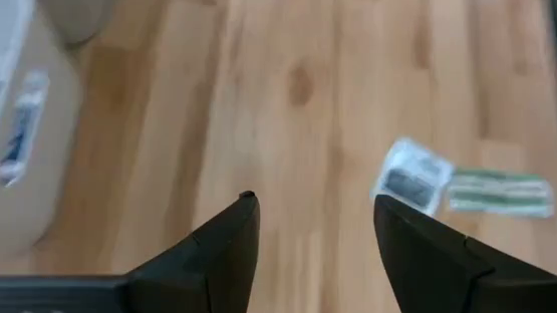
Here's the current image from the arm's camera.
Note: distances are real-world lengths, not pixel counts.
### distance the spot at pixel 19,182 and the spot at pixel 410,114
~25.8 centimetres

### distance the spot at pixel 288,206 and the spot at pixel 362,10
~18.5 centimetres

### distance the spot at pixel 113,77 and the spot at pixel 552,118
~37.2 centimetres

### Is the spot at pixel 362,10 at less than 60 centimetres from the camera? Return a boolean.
true

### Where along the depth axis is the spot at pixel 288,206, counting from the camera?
~22.6 centimetres

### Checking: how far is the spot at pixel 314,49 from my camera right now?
~26.3 centimetres

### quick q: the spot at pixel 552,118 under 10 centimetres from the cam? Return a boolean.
false

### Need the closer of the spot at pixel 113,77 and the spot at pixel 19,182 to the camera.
the spot at pixel 19,182

